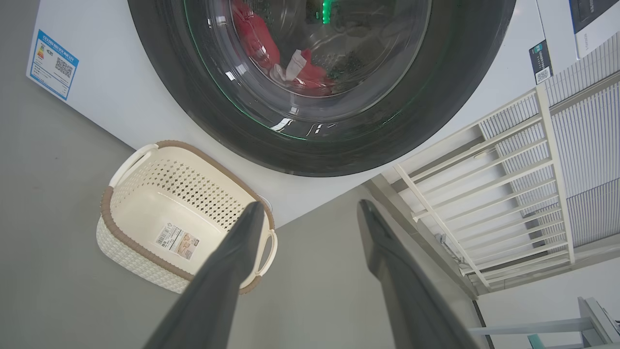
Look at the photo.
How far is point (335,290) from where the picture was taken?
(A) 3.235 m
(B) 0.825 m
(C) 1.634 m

(B) 0.825 m

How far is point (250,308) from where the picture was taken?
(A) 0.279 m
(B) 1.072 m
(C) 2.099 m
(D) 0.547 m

(D) 0.547 m

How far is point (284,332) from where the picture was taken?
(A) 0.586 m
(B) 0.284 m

(A) 0.586 m

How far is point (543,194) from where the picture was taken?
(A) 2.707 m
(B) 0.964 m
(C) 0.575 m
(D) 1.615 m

(D) 1.615 m

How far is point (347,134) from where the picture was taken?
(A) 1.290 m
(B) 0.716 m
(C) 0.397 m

(C) 0.397 m

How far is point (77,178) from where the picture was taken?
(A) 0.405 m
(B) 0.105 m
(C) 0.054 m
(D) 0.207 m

(A) 0.405 m

